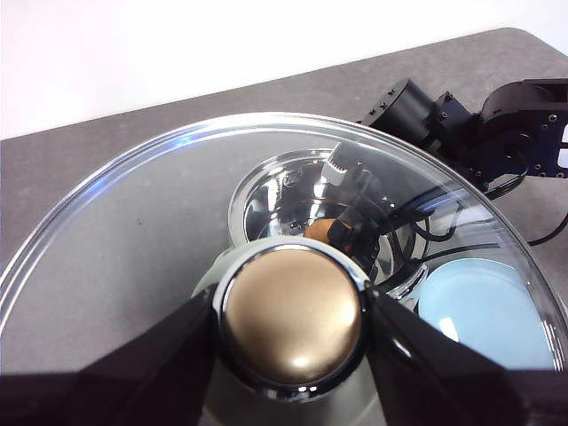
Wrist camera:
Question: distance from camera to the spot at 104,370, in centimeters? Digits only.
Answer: 7.8

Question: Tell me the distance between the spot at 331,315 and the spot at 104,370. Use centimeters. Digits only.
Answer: 5.7

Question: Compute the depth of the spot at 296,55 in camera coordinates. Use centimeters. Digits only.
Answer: 88.5

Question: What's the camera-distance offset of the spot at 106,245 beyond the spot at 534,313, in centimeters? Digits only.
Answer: 29.3

